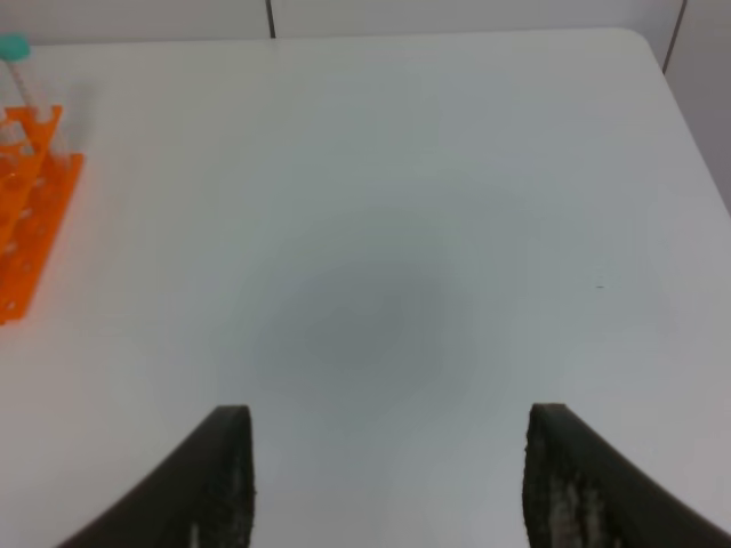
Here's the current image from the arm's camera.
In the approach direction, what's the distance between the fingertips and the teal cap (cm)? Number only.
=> 38.3
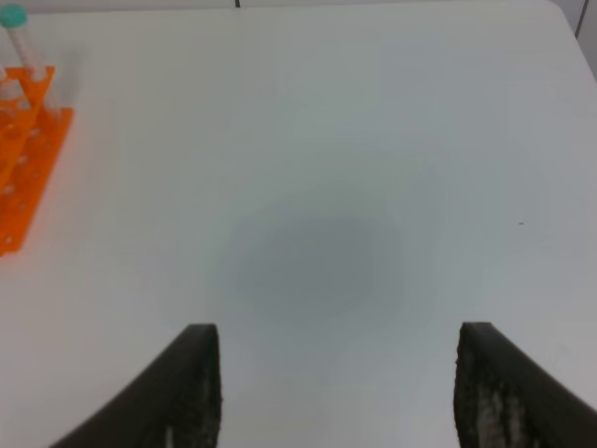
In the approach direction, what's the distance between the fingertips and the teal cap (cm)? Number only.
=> 38.4
